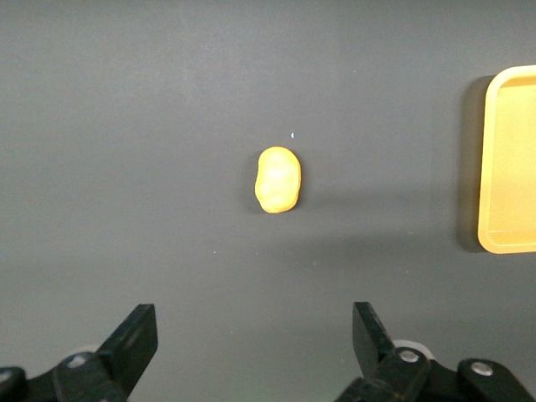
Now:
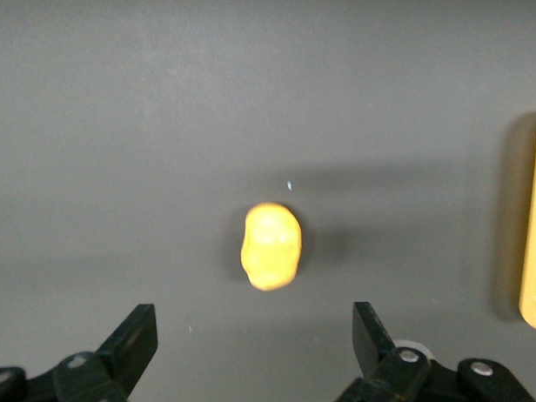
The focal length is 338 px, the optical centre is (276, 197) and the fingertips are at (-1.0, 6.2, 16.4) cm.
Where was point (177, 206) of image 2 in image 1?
[205, 150]
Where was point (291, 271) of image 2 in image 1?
[294, 197]
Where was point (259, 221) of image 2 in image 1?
[269, 158]
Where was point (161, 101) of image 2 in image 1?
[196, 69]
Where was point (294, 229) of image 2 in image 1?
[296, 165]
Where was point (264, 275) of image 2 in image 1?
[273, 200]
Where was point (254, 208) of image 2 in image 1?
[265, 150]
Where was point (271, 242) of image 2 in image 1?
[278, 175]
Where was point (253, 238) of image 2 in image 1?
[264, 172]
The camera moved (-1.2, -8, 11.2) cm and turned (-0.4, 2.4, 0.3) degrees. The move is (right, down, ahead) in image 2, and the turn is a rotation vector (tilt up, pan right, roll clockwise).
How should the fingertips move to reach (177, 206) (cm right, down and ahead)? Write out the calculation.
In image 1: (205, 150)
Lens distortion: small
With the camera's turn undone = (205, 150) rotated by (0.4, -2.4, -0.3) degrees = (190, 148)
Shift in y = 148 - 206 = -58 px
Pixels from centre = 148 - 197 = -49 px
Depth = (focal length · move down - pixels from centre · move ahead) / shift = (338 · (-8) - (-49) · 11.2) / (-58) = (-2704 - (-548.8)) / (-58) = -2155.2 / (-58) = 37.2 cm
Right of the camera = (x - centre x) · depth / focal length = (177 - 276) · 37.2 / 338 = -10.9 cm
Down from the camera = (y - centre y) · depth / focal length = (206 - 197) · 37.2 / 338 = 1.0 cm
Offset = (right, down, depth) - fingertips = (-10.9, 1.0, 37.2) - (-1.0, 6.2, 16.4) = (-9.9, -5.2, 20.8) cm
Is that point where the fingertips would close? no
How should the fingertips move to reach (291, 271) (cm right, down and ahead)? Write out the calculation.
In image 1: (294, 197)
Lens distortion: small
With the camera's turn undone = (294, 197) rotated by (0.4, -2.4, -0.3) degrees = (280, 195)
Shift in y = 195 - 271 = -76 px
Pixels from centre = 195 - 197 = -2 px
Depth = (focal length · move down - pixels from centre · move ahead) / shift = (338 · (-8) - (-2) · 11.2) / (-76) = (-2704 - (-22.4)) / (-76) = -2681.6 / (-76) = 35.3 cm
Right of the camera = (x - centre x) · depth / focal length = (291 - 276) · 35.3 / 338 = 1.6 cm
Down from the camera = (y - centre y) · depth / focal length = (271 - 197) · 35.3 / 338 = 7.7 cm
Offset = (right, down, depth) - fingertips = (1.6, 7.7, 35.3) - (-1.0, 6.2, 16.4) = (2.6, 1.5, 18.9) cm
Is that point where the fingertips would close? no
